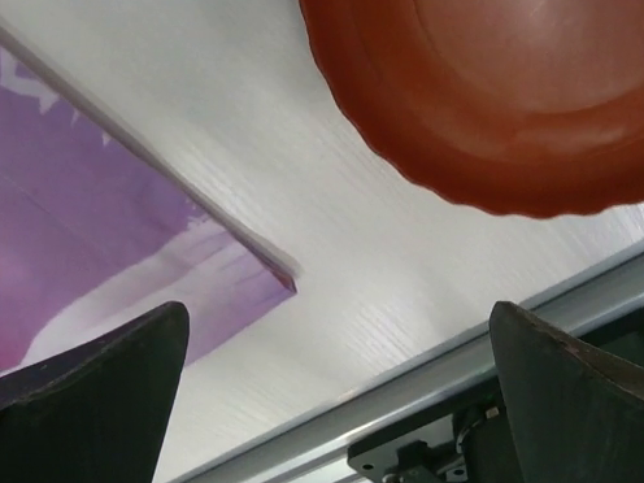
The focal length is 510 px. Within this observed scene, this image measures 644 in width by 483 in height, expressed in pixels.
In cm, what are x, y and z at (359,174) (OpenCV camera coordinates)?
(1.5, -2.6, 19.9)

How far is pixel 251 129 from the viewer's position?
189 millimetres

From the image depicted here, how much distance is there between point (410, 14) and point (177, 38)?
7.7 centimetres

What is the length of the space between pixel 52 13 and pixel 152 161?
5.8 centimetres

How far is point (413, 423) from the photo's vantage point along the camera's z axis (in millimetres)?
294

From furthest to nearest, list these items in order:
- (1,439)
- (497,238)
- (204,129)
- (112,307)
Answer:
(112,307)
(497,238)
(204,129)
(1,439)

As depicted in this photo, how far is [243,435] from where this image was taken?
1.034 ft

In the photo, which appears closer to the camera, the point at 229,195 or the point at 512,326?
the point at 512,326

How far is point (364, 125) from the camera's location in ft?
0.584

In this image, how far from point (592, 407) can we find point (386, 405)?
211 mm

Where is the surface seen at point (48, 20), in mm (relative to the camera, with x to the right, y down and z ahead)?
(-89, -72, 169)

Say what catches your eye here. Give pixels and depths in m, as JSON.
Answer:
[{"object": "plate", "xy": [545, 53], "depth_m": 0.167}]

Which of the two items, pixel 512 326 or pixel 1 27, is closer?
pixel 512 326

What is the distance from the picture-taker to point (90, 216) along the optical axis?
0.696 feet

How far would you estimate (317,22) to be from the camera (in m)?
0.161

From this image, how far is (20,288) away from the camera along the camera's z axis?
23.9cm

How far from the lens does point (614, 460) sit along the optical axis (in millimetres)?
79

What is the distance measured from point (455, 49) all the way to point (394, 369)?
0.170 meters
